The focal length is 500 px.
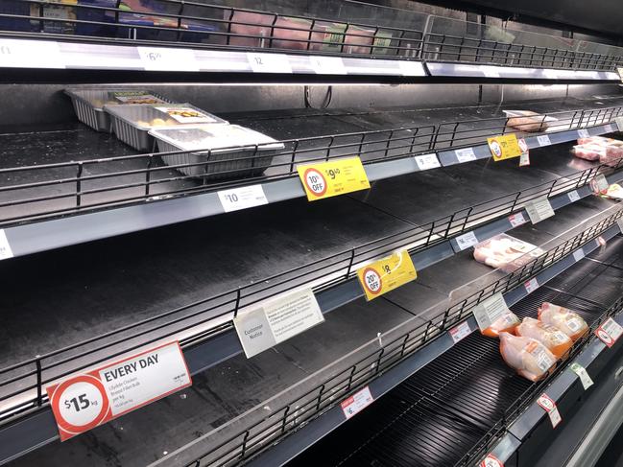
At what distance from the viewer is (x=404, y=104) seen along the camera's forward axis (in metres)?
2.28

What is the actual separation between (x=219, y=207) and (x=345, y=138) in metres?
0.73

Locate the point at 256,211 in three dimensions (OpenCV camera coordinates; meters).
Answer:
(-0.18, -0.07, 1.62)

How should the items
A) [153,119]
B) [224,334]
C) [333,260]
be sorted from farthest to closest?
[333,260] → [153,119] → [224,334]

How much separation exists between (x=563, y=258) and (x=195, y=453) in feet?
6.46

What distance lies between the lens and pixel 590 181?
2496mm

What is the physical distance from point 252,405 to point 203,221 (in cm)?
57

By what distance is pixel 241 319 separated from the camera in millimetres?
956

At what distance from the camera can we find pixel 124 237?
132cm

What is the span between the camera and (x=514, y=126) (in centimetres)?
196

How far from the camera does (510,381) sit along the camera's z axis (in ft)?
6.64

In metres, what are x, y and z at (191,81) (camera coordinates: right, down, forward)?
(-0.25, -0.32, 1.06)

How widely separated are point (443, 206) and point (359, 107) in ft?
1.74

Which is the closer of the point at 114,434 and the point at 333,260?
the point at 114,434

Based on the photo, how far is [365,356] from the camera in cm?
140

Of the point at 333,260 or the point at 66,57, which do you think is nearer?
the point at 66,57

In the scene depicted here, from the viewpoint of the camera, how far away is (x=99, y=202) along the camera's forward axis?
0.80 m

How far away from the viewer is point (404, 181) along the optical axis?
212cm

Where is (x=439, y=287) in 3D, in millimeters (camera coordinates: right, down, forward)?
(463, 195, 1813)

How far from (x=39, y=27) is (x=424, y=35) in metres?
1.07

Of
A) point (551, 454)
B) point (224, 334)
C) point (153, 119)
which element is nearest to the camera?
point (224, 334)

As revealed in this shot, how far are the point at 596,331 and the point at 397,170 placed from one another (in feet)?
5.67

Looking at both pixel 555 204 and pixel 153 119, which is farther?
pixel 555 204
